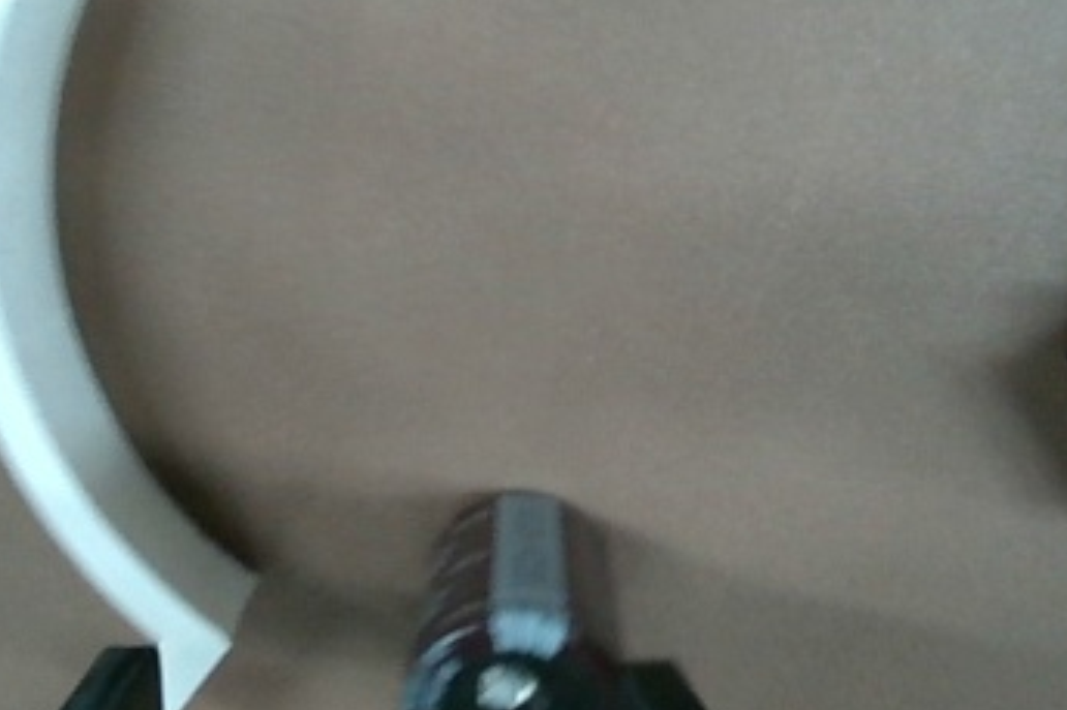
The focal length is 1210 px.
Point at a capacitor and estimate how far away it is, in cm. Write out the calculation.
Pixel: (513, 677)
Edge pixels: (414, 655), (615, 655)
Apparent size = 615 - 414 = 201 px
True size ≈ 2.4 cm
Distance = focal length · true size / apparent size = 1210 · 2.4 / 201 = 14.4 cm
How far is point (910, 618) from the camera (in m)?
0.19
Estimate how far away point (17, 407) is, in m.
0.17
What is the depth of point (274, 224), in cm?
18.4
